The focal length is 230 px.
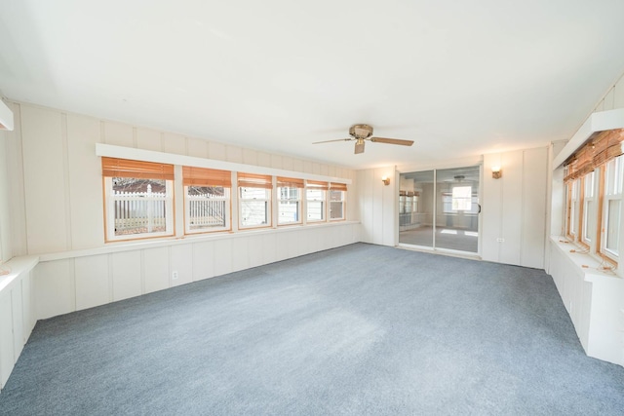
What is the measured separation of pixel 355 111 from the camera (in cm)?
276

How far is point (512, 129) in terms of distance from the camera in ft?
11.3

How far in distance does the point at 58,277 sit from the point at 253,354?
2633 millimetres

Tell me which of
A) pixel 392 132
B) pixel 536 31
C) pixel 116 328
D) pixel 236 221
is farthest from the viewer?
pixel 236 221

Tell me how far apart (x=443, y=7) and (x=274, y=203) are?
431 cm

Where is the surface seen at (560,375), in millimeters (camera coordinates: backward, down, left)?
(-1782, 1328, -1964)

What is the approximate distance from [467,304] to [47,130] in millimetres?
5660

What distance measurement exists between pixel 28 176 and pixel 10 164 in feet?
0.58

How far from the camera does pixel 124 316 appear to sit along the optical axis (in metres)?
2.69

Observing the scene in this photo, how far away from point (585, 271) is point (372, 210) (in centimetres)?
521

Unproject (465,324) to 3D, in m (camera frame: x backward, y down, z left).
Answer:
(-2.50, 1.30, -1.71)

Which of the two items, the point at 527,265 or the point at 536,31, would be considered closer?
the point at 536,31

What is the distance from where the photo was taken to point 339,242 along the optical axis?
269 inches

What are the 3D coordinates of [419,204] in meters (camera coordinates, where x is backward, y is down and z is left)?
(-11.09, -0.19, -5.31)

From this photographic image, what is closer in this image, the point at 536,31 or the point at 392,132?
the point at 536,31

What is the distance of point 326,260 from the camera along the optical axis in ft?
17.1

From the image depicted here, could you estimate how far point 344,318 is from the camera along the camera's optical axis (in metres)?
2.65

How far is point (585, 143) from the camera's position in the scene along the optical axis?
2627mm

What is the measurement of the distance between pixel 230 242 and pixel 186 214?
3.03 feet

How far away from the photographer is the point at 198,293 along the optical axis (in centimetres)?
335

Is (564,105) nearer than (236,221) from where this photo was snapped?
Yes

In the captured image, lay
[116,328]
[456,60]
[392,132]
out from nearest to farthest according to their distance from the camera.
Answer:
1. [456,60]
2. [116,328]
3. [392,132]

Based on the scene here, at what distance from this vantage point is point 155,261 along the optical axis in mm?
3410
